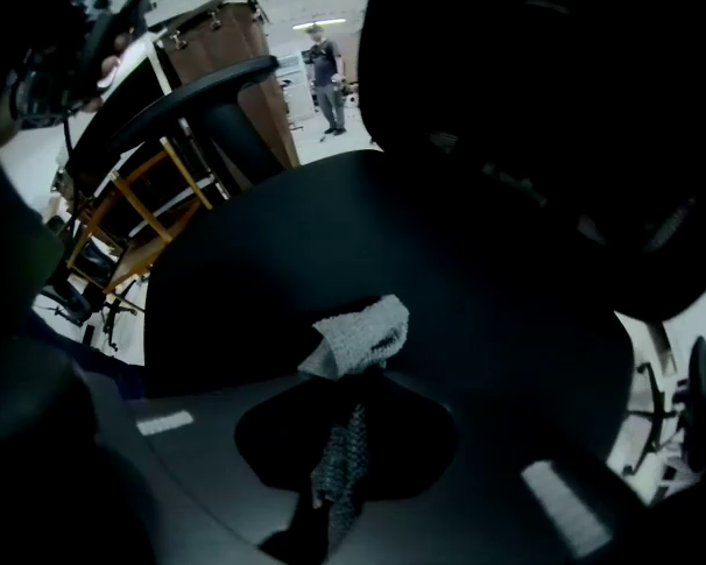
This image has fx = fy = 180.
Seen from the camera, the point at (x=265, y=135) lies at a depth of 479 millimeters.
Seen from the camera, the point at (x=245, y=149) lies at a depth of 205 millimeters.
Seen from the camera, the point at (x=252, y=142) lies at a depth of 204 millimeters.
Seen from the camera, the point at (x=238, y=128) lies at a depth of 174 millimeters.
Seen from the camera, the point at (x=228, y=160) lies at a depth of 487 millimeters.
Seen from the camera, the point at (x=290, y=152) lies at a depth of 605 millimeters.
